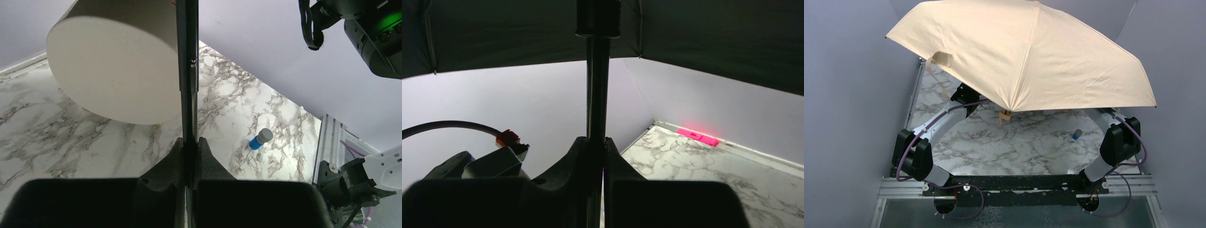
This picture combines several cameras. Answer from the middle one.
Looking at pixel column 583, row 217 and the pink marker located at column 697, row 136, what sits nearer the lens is pixel column 583, row 217.
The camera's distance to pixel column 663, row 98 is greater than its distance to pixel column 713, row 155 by 6.4 inches.
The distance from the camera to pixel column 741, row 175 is 20.0 inches.
